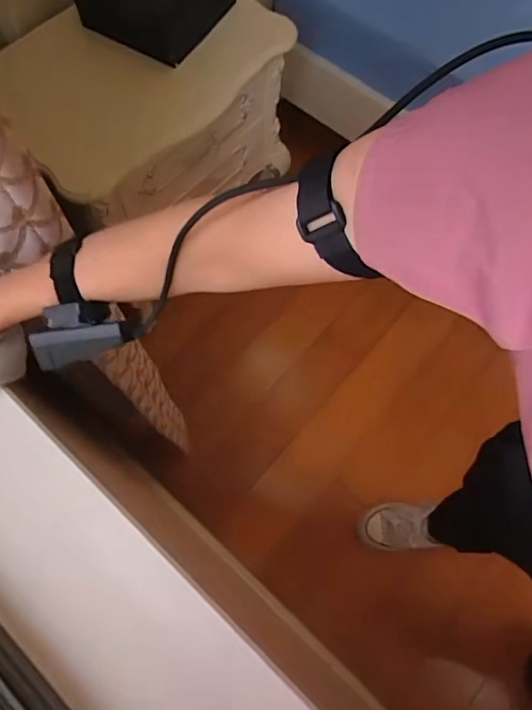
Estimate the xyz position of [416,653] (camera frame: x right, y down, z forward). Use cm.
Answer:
(35.0, 69.2, 129.9)

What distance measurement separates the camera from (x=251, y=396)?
145.1 cm

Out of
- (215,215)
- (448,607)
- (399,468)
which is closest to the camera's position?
(215,215)

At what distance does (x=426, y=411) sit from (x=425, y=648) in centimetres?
56.2

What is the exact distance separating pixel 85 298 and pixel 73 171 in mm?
800

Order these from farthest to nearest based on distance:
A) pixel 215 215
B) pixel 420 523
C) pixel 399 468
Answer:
pixel 399 468, pixel 420 523, pixel 215 215

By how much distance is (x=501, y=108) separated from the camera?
0.20m

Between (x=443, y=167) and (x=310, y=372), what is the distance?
1245 millimetres

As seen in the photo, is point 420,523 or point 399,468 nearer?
point 420,523

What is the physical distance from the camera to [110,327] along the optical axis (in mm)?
375

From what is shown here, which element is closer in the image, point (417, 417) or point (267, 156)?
point (267, 156)

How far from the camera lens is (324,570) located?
1424 millimetres

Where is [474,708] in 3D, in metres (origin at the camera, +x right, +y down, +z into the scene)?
(0.446, 0.755, 1.205)

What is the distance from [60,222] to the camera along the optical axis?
1.670 feet

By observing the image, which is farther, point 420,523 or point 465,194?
point 420,523

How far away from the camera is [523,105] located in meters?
0.20

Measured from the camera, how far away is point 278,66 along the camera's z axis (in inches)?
41.62

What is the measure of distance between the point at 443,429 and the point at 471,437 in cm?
7.5

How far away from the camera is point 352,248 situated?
0.27 metres

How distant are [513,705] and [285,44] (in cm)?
146.4

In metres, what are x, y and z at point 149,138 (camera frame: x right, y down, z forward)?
(-0.239, -0.444, 1.044)

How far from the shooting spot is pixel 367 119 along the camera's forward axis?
1.47 metres

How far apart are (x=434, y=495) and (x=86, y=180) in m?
1.18
